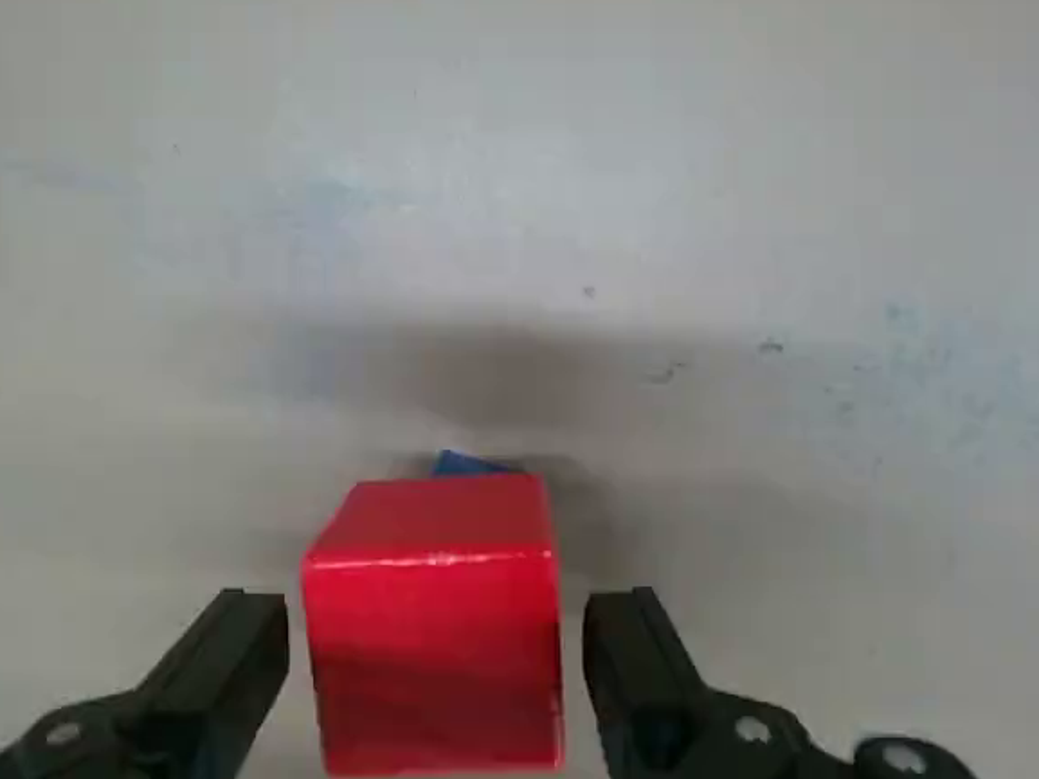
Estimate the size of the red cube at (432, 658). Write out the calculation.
True size ≈ 6.5 cm
Edge pixels: (425, 481), (438, 770)
Apparent size = √((438 − 425)² + (770 − 481)²) = 289 px
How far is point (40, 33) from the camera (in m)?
0.22
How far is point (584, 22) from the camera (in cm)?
21.3
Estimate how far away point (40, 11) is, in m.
0.22
